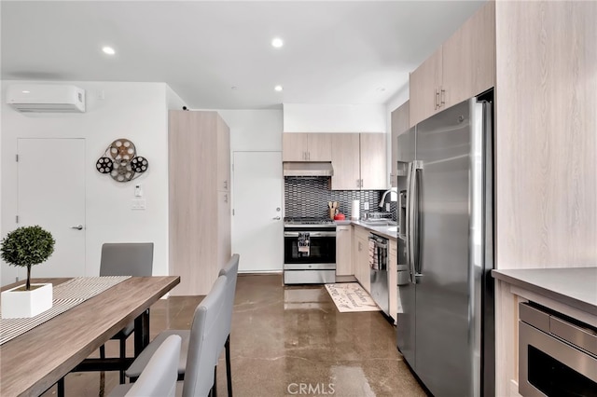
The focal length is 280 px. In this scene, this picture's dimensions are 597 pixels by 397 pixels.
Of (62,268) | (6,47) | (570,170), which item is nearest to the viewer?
(570,170)

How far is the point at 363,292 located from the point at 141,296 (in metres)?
2.94

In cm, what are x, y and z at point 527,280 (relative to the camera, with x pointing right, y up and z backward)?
(96, -35, -118)

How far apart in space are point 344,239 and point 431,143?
8.61 feet

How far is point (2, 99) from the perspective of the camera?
3.55 m

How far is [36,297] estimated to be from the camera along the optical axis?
1.26 meters

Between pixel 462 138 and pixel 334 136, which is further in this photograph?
pixel 334 136

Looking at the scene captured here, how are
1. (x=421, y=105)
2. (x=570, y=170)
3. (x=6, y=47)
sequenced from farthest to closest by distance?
(x=6, y=47) > (x=421, y=105) > (x=570, y=170)

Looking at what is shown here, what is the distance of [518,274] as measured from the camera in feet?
4.25

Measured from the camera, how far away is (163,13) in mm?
2273

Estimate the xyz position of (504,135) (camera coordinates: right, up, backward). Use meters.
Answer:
(1.02, 0.31, -1.39)

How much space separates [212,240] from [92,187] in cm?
164

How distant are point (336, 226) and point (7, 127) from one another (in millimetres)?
4452

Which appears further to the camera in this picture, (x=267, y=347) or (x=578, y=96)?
(x=267, y=347)

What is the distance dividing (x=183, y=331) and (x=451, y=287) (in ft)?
5.17

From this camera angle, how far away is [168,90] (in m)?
3.77

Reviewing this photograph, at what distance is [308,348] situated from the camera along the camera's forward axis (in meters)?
2.41

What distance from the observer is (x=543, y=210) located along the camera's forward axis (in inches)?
55.5

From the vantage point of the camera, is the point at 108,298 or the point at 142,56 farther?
the point at 142,56

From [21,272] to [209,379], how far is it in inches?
154

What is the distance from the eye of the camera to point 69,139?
141 inches

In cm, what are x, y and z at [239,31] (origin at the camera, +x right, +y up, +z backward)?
(-53, 149, -251)

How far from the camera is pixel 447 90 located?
1804 millimetres
